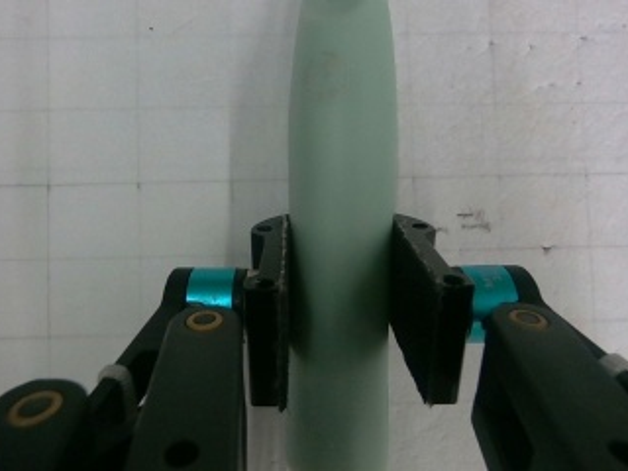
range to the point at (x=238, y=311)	2.9 inches
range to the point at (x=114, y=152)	4.2 inches
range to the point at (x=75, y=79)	4.2 inches
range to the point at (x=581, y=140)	4.5 inches
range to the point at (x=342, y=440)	3.2 inches
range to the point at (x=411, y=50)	4.5 inches
